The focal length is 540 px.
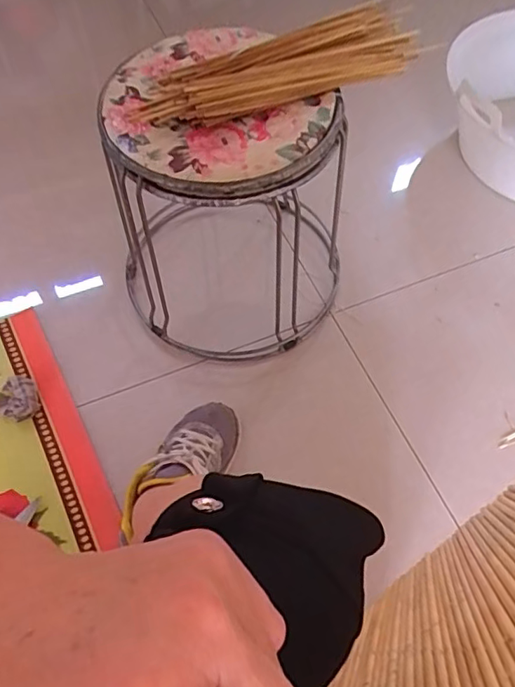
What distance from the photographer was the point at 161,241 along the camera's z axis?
1.069 m

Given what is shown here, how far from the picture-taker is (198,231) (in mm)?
1100

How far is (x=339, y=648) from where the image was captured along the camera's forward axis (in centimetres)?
30.8

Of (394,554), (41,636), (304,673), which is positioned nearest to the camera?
(41,636)

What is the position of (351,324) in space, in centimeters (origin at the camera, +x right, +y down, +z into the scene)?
(16.0, -3.3, 92.0)

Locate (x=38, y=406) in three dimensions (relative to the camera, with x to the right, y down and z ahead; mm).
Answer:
(-326, 93, 805)

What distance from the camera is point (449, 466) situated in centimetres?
78.0

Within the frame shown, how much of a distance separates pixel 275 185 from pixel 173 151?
0.406 ft

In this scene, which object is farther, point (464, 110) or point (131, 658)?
point (464, 110)

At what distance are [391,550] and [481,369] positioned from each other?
31.6 cm

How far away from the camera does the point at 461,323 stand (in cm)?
90.4

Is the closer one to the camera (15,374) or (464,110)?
(15,374)

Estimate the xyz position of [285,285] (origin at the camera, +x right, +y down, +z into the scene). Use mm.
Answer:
(42, -88, 820)

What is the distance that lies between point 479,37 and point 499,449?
2.666 ft

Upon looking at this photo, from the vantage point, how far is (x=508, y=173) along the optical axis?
1055mm

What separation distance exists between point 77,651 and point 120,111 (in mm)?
649

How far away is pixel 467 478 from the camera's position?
0.771 m

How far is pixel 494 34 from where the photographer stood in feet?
3.521

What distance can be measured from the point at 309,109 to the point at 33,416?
0.575m

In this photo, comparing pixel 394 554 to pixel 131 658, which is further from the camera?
pixel 394 554

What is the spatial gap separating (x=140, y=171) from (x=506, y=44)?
2.966 ft

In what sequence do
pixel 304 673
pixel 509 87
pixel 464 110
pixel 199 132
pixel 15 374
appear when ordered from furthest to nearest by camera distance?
pixel 509 87
pixel 464 110
pixel 15 374
pixel 199 132
pixel 304 673

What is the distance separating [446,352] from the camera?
2.854 feet
